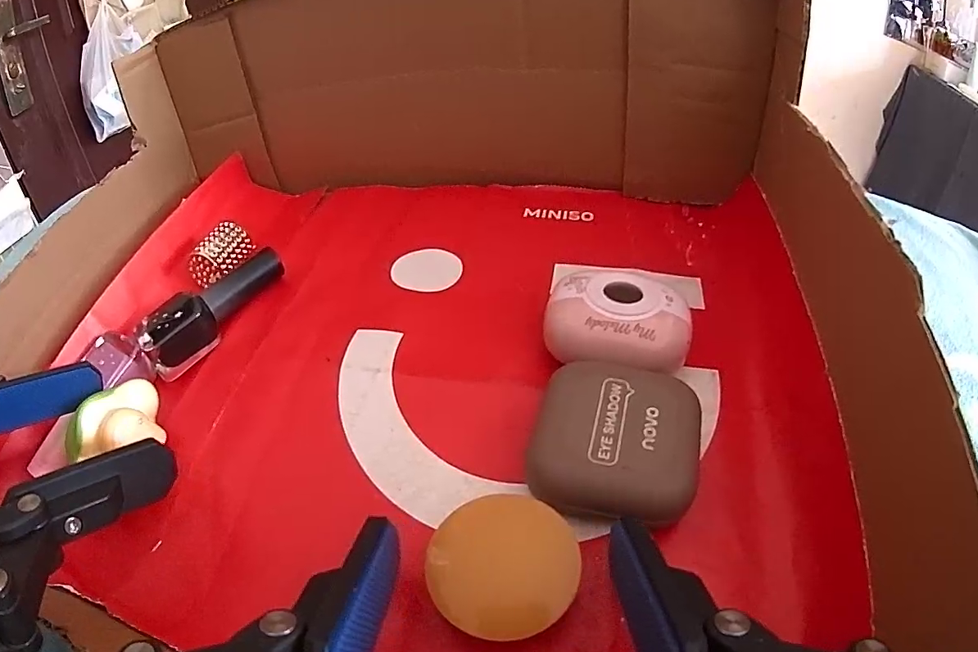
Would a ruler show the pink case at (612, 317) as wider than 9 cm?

No.

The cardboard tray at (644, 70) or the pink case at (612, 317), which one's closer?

The pink case.

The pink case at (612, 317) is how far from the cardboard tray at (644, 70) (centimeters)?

13.3 cm.

